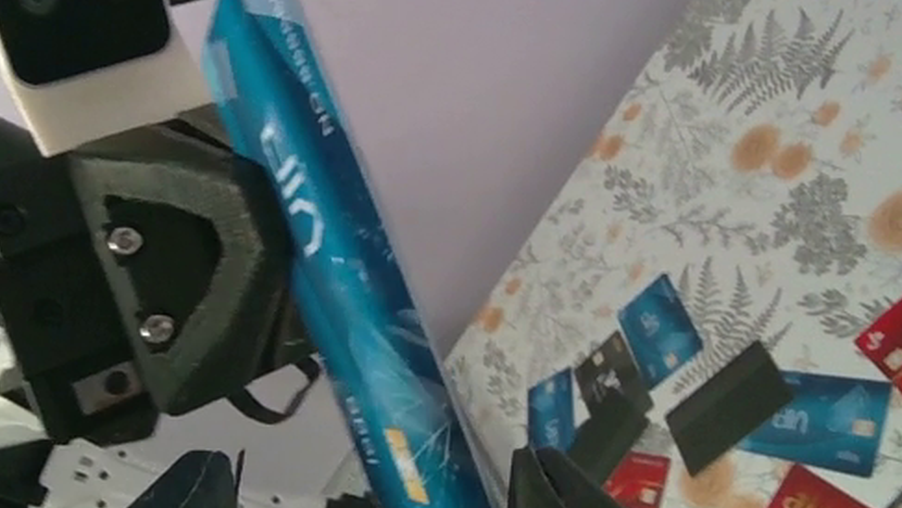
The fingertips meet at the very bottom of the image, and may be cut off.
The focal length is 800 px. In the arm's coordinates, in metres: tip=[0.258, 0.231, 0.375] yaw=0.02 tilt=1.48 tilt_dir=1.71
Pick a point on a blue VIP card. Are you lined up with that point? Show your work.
Blue VIP card: pixel (823, 429)
Spot straight below the gripper: below the image
Offset right in the image ≈ -0.072 m
Offset up in the image ≈ 0.244 m
Image right, in the arm's axes = (cos(yaw), sin(yaw)) = (cos(0.02), sin(0.02)) = (1.000, 0.020)
Image up, in the arm's axes = (-sin(yaw), cos(yaw)) = (-0.020, 1.000)
Move = offset right × image right + offset up × image up = -0.072 × (1.000, 0.020) + 0.244 × (-0.020, 1.000) = (-0.077, 0.243) m
Goal = tip + move = (0.258, 0.231) + (-0.077, 0.243) = (0.181, 0.474) m
Length of the move = √((-0.077)² + 0.243²) = 0.255 m
Lined up (within 0.02 m)? 0.255 ≥ 0.02, so no
